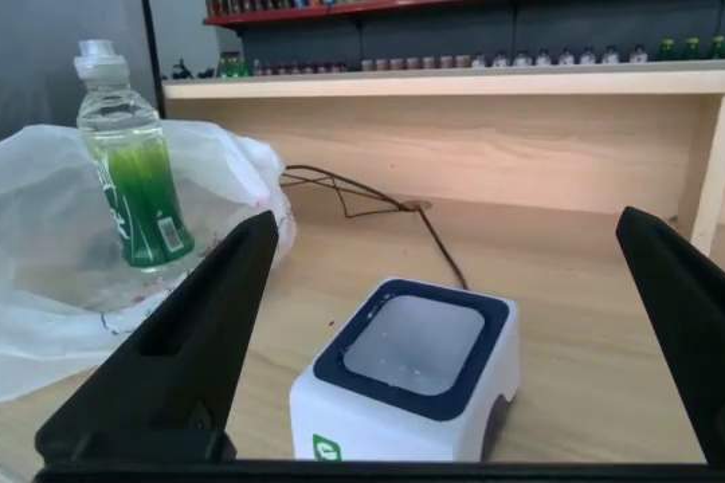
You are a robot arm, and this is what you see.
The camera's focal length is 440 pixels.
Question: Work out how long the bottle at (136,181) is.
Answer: 22.6 cm.

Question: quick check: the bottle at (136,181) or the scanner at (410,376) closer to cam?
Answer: The scanner.

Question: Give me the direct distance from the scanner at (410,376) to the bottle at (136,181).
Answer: 38.0 cm.

